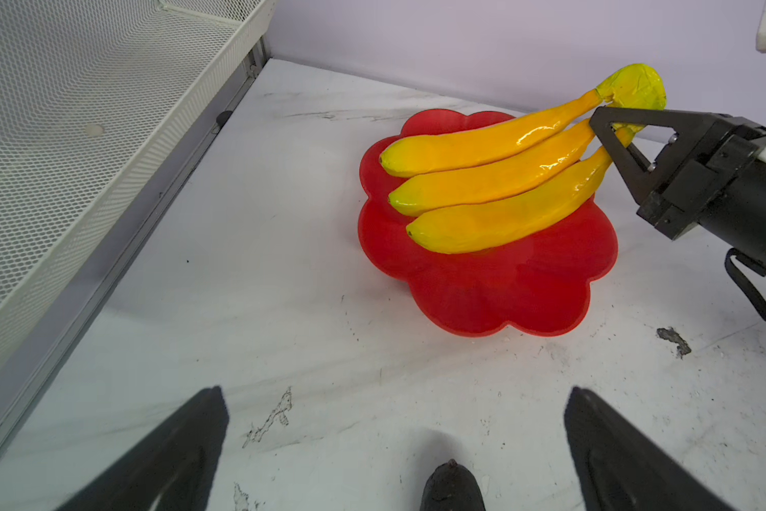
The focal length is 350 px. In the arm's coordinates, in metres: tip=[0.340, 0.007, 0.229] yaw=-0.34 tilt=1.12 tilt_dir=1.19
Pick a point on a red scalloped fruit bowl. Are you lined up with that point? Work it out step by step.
Red scalloped fruit bowl: pixel (521, 283)
Where the gripper would land if lowered vertically: (371, 466)
Gap right in the image ≈ 0.144 m
Gap up in the image ≈ 0.140 m
Image right, in the arm's axes = (cos(yaw), sin(yaw)) = (cos(-0.34), sin(-0.34)) = (0.943, -0.333)
Image up, in the arm's axes = (-sin(yaw), cos(yaw)) = (0.333, 0.943)
Move = gap right × image right + gap up × image up = 0.144 × (0.943, -0.333) + 0.140 × (0.333, 0.943) = (0.182, 0.084) m
New position = tip + move = (0.340, 0.007) + (0.182, 0.084) = (0.522, 0.091) m
Distance to move = √(0.182² + 0.084²) = 0.200 m
Lined up (within 0.02 m)? 0.200 ≥ 0.02, so no
